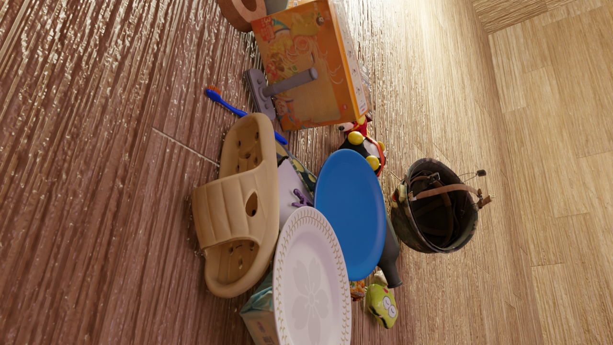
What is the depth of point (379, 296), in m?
0.860
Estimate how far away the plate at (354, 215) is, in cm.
75.7
